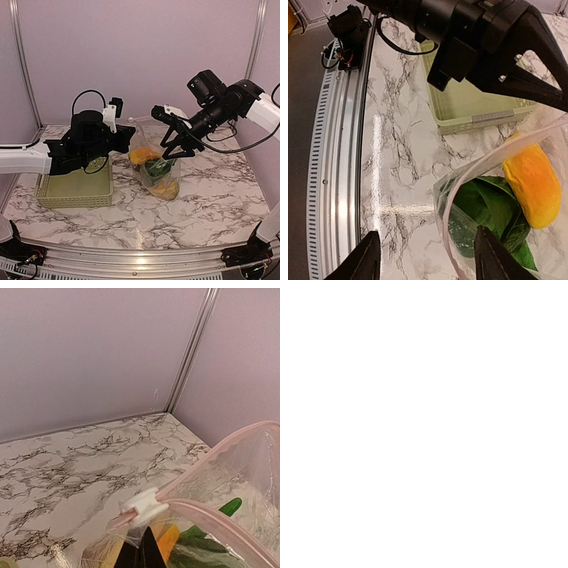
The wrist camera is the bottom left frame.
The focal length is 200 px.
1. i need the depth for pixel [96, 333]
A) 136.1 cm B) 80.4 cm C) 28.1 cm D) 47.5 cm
D
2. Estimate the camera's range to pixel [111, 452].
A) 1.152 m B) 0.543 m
B
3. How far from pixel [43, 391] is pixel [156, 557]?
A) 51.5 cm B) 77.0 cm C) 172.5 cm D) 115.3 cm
A
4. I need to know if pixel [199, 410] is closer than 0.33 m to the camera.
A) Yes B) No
B
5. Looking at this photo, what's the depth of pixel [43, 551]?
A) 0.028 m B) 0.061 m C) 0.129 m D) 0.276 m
D
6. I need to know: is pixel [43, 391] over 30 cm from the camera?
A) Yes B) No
A
